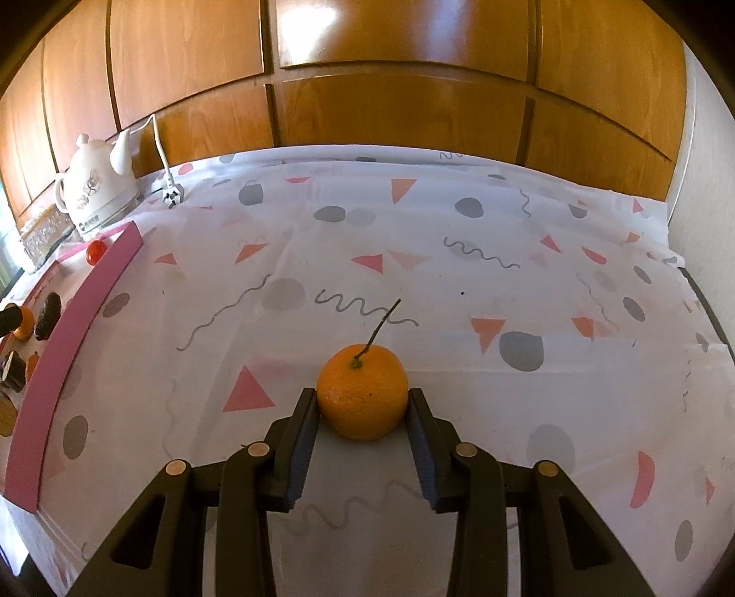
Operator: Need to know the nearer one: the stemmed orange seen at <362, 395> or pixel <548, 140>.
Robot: stemmed orange seen at <362, 395>
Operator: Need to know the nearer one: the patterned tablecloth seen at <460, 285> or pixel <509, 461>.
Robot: pixel <509, 461>
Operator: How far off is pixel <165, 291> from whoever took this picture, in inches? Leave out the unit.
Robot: 7.2
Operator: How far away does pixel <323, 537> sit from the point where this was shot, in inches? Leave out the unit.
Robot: 3.3
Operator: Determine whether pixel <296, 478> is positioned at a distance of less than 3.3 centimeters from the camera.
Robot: nope
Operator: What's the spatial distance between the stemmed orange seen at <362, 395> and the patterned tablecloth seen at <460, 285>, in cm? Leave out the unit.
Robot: 11.8
